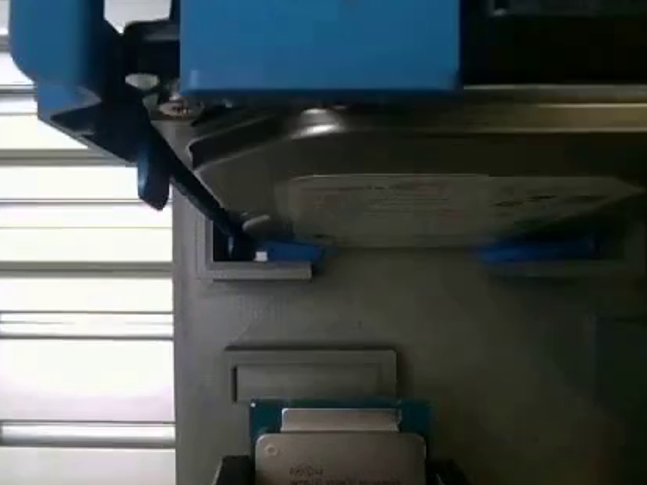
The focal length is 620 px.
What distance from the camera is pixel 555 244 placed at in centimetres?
18.9

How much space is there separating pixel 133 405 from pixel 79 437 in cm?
2.5

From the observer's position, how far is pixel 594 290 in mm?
213

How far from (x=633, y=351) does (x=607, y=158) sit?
0.128 m

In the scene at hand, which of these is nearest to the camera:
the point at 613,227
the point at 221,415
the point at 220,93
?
the point at 220,93

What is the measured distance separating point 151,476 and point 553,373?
0.146 metres

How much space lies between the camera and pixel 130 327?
0.215m

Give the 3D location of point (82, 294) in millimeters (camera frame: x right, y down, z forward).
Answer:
(-86, 19, 215)

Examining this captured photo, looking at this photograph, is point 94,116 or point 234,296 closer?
point 94,116

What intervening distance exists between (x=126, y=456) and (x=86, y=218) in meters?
0.087

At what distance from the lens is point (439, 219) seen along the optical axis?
142 millimetres

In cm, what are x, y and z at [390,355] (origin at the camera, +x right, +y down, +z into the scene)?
(2.2, 3.7, 19.9)

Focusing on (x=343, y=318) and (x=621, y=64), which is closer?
(x=621, y=64)

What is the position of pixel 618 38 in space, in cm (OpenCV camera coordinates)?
(2.9, -2.0, 6.5)

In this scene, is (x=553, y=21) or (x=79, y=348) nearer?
(x=553, y=21)

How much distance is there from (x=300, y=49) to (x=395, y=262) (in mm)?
158

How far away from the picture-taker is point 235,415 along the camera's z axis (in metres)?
0.205

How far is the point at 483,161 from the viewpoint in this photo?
0.082 m

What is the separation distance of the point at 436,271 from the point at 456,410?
4.8 centimetres

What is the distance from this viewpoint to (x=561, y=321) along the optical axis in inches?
8.34

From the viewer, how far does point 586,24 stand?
6.5 centimetres

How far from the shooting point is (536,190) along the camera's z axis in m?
0.105

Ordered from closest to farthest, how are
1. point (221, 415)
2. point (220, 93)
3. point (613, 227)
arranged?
point (220, 93) → point (613, 227) → point (221, 415)
